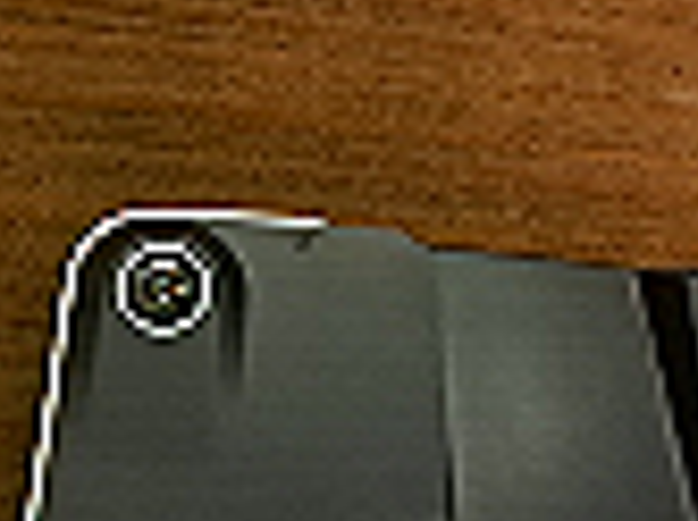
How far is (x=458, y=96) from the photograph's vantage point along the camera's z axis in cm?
83.9

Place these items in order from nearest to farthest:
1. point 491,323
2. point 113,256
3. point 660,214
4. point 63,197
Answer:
point 113,256 < point 491,323 < point 63,197 < point 660,214

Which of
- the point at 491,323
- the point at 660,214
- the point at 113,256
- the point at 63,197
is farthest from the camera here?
the point at 660,214

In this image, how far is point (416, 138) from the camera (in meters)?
0.814

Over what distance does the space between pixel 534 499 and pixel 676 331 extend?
6.53 inches

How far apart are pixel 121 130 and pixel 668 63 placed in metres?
0.641

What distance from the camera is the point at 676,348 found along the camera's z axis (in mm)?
538

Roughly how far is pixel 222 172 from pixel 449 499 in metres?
0.427

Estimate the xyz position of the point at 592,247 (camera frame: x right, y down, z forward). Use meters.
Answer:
(0.268, -0.014, 0.829)

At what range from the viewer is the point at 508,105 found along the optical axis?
0.856 meters

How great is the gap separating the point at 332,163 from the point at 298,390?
0.386m

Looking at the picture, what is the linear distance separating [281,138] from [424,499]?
1.471 ft

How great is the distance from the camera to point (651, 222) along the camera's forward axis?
85.9cm

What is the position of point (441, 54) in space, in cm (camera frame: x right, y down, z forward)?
(10.3, -23.0, 85.1)

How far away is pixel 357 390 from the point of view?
1.495 feet

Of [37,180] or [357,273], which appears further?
[37,180]

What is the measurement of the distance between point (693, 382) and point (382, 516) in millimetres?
247

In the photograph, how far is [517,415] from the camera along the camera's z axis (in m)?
0.504

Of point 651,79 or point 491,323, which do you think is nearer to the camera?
point 491,323

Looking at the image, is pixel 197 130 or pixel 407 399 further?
pixel 197 130

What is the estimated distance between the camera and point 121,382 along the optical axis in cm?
42.8

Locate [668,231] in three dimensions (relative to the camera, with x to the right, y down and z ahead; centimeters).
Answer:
(36.4, -3.4, 85.8)

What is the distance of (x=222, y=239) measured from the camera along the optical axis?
1.544 ft
